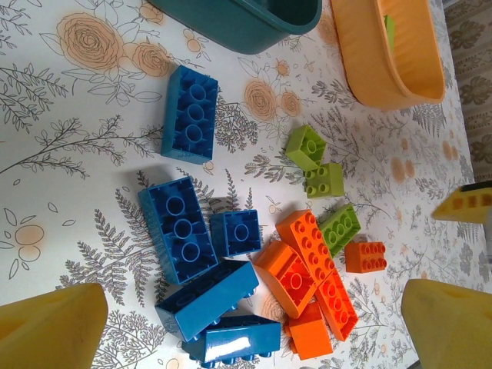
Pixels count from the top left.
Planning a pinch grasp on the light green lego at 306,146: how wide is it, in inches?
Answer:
approximately 1.5 inches
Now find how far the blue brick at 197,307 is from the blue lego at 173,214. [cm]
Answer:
approximately 5.9 centimetres
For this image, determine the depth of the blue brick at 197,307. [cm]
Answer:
approximately 18.3 centimetres
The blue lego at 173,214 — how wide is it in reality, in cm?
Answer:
approximately 3.5 centimetres
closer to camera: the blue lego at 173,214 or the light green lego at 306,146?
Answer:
the blue lego
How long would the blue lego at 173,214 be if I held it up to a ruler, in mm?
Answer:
approximately 63 millimetres
